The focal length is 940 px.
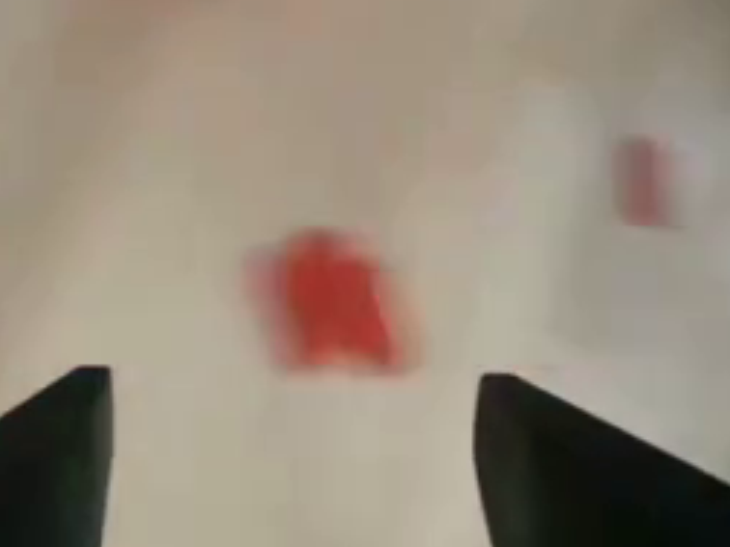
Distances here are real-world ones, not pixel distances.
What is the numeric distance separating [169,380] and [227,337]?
0.101ft

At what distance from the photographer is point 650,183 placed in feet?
1.858

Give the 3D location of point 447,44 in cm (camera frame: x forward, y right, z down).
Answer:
(46.7, 3.8, -11.2)

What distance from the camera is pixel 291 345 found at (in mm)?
379

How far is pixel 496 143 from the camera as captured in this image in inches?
18.97

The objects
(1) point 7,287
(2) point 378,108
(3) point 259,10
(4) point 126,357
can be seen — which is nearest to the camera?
(1) point 7,287

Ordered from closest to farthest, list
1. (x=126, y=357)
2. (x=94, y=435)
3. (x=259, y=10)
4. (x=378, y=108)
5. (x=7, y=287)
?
(x=94, y=435), (x=7, y=287), (x=126, y=357), (x=259, y=10), (x=378, y=108)

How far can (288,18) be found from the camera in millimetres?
401

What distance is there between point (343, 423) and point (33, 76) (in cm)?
18.6

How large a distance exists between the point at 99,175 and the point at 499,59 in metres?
0.241

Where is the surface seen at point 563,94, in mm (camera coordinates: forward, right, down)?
(524, 103, -96)

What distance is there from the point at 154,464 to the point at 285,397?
0.064 m

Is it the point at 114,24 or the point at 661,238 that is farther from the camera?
the point at 661,238

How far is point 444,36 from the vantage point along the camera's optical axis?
466mm

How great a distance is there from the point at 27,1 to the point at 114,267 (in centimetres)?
10.1

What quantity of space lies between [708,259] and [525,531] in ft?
1.749

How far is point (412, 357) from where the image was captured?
0.424m

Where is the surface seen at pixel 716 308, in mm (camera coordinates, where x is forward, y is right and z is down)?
(595, 203, 20)

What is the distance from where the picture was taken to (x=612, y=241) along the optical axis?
535mm

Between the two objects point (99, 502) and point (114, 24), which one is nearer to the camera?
point (99, 502)

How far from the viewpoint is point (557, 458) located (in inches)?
3.52

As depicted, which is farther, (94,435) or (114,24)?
(114,24)

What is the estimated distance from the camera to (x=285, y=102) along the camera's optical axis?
0.394m
